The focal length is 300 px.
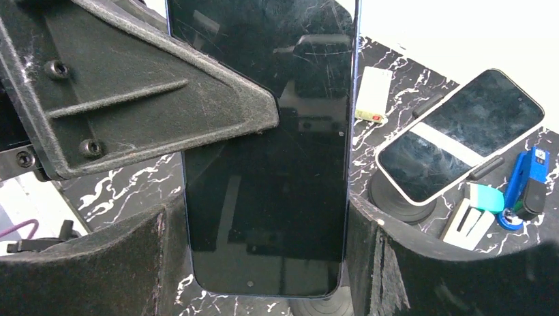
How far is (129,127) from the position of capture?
0.113 metres

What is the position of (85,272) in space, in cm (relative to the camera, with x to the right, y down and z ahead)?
(-4.2, 2.5, 6.4)

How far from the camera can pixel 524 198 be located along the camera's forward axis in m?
0.429

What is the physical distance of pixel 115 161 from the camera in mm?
110

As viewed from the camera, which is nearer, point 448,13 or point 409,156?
point 409,156

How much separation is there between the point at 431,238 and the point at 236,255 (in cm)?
8.2

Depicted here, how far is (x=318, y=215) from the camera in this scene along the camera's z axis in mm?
125

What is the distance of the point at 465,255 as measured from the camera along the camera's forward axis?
0.208 feet

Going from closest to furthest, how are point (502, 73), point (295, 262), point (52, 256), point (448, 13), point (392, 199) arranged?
point (52, 256), point (295, 262), point (502, 73), point (392, 199), point (448, 13)

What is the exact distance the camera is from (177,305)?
458 millimetres

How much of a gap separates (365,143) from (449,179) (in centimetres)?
27.2

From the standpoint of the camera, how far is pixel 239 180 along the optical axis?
0.123 metres

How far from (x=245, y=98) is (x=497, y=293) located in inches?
3.50

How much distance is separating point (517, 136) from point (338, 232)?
0.833 ft

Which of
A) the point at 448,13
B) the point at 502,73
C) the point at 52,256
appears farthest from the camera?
the point at 448,13

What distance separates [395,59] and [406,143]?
0.415m

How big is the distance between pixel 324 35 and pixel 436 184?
0.252 m

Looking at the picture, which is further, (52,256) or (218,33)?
(218,33)

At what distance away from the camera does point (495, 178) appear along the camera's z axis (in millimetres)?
507

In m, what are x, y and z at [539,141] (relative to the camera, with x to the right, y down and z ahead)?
(0.477, -0.029, 0.532)

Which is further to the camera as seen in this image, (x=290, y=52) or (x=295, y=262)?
(x=295, y=262)

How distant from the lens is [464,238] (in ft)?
1.438

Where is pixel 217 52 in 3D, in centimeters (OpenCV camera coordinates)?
(-2.3, -4.0, 11.1)
